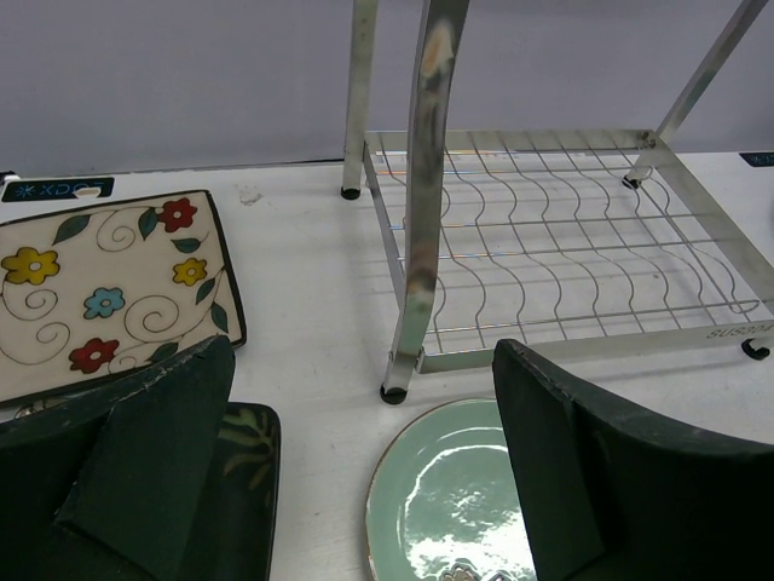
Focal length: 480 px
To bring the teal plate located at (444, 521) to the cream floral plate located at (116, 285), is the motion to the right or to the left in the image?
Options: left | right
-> left
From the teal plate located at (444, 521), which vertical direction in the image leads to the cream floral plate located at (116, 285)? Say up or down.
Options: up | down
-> up
